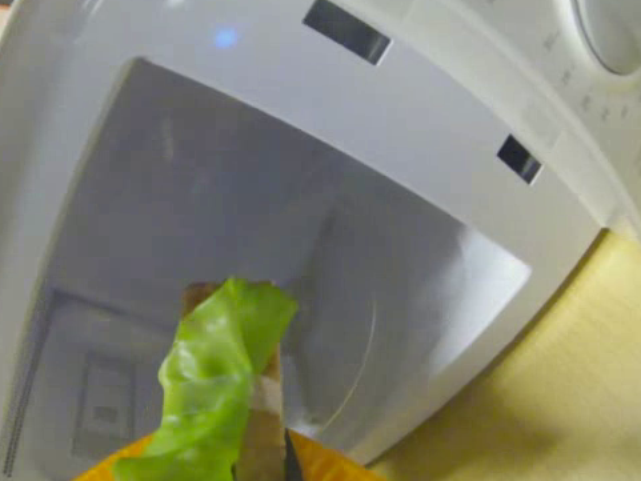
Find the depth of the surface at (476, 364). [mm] Maybe 199 millimeters.
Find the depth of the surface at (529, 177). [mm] Maybe 143 millimeters.
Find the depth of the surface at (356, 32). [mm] Maybe 99 millimeters.
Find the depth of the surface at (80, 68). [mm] Maybe 80 millimeters.
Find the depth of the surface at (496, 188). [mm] Maybe 141 millimeters.
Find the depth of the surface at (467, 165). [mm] Maybe 132 millimeters.
